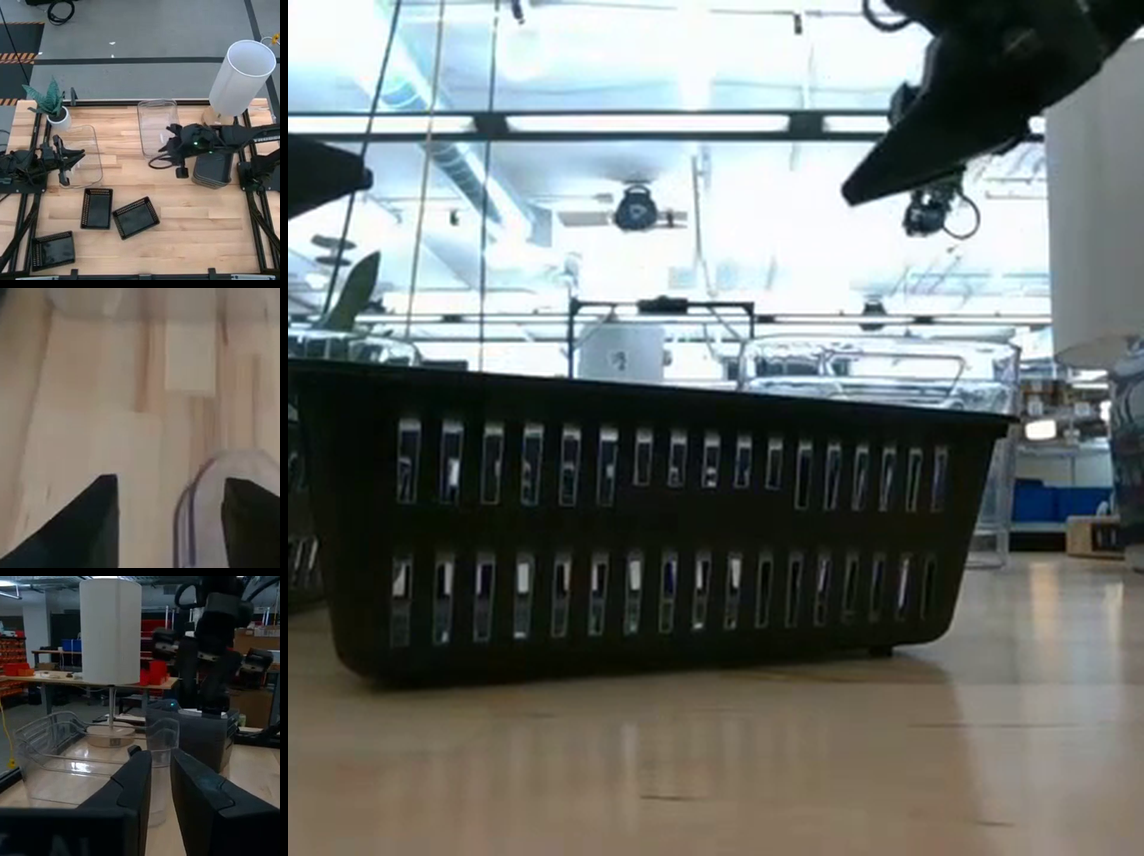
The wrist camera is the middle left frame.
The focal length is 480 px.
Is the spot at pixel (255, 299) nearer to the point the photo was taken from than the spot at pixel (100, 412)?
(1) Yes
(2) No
(2) No
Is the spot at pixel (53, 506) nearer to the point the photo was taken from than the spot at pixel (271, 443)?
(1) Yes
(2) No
(1) Yes
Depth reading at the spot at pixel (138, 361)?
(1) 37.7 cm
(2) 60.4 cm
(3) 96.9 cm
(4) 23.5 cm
(1) 37.7 cm
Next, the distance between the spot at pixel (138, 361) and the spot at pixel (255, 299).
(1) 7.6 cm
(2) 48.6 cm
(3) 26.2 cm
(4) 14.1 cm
(4) 14.1 cm
